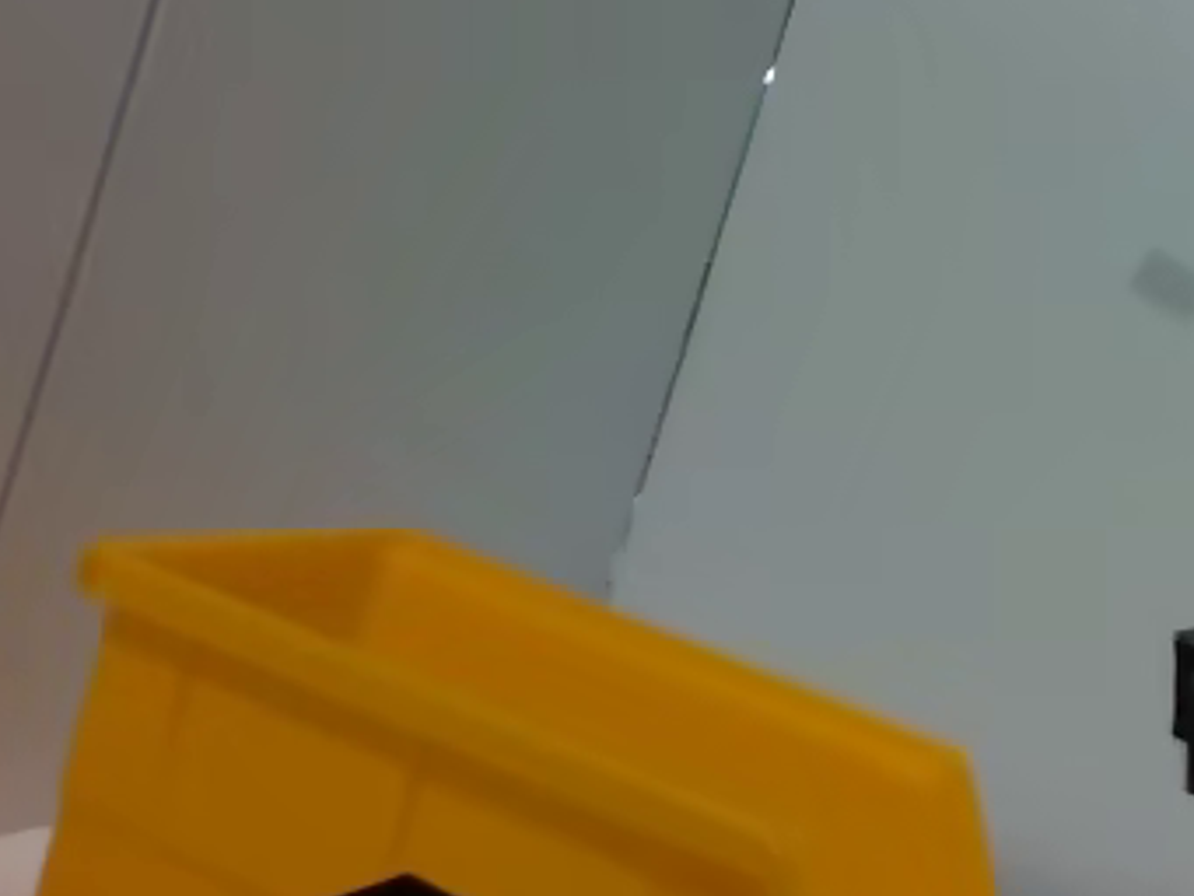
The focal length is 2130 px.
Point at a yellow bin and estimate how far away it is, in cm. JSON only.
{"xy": [323, 719], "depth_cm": 47.6}
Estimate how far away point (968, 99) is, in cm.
93.4
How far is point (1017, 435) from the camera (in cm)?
91.8
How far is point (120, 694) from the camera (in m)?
0.496
